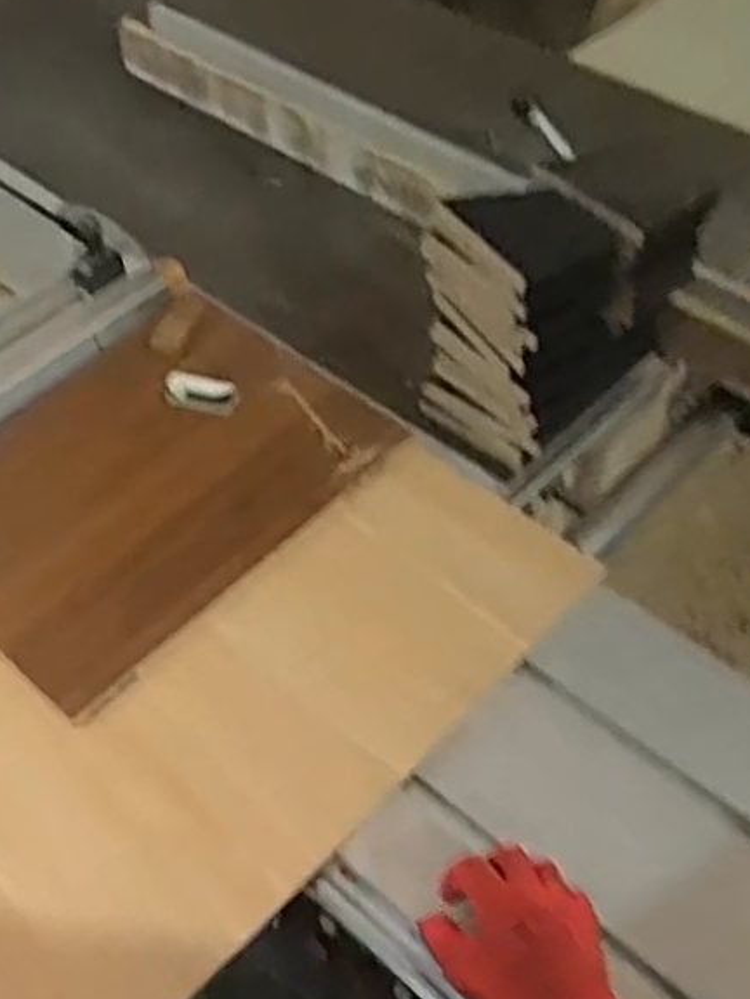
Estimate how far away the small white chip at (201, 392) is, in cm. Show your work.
Endpoints: (163, 384), (239, 401)
Physical size ≈ 7.8 cm
Size in pixels = √((239 − 163)² + (401 − 384)²) = 78 px
Focal length ≈ 990 px
Distance from the camera = focal length × physical size / size in pixels = 990 × 7.8 / 78 = 99.0 cm
